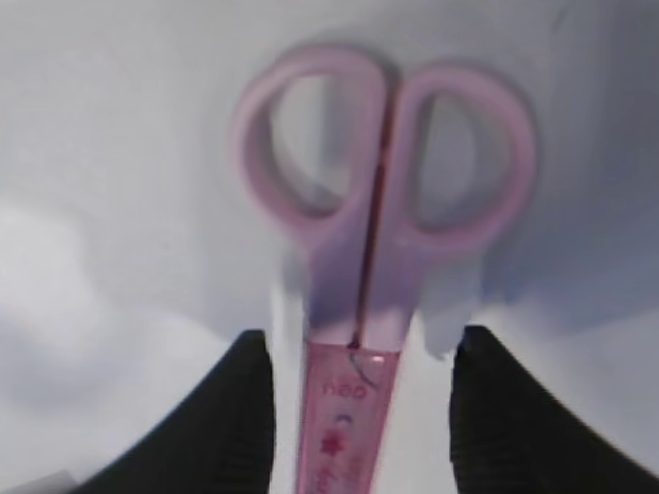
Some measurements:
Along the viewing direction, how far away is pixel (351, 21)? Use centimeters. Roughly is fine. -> 11cm.
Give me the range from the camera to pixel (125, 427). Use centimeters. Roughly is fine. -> 14cm.
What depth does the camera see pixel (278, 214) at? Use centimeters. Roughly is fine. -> 12cm.
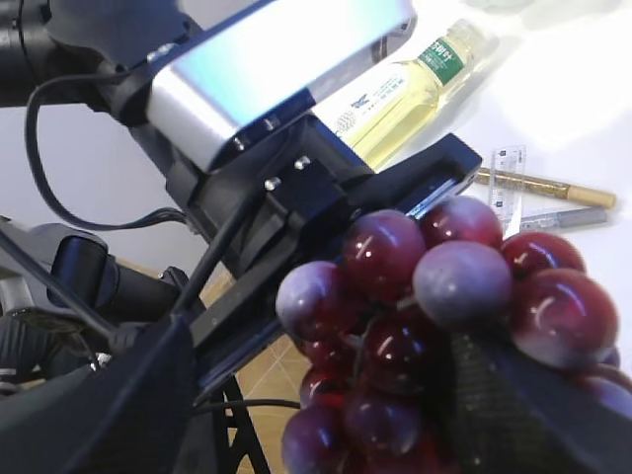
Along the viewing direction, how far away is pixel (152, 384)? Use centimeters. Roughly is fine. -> 9cm.
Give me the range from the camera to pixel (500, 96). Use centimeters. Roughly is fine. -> 48cm.
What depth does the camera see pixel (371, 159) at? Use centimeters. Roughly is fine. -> 52cm.
